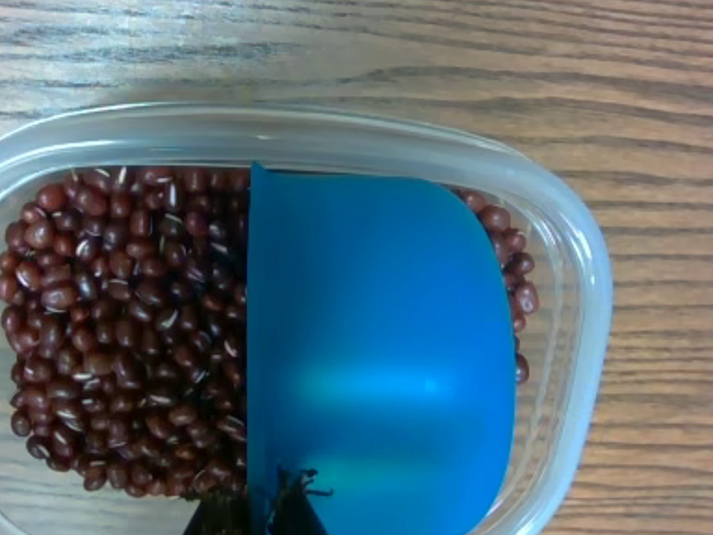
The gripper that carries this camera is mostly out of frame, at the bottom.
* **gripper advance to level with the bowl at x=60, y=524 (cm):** 9.5
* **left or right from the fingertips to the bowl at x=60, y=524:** left
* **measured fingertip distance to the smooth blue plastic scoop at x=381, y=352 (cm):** 3.3
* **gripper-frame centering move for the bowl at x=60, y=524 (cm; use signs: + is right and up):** [-7.9, -9.8]
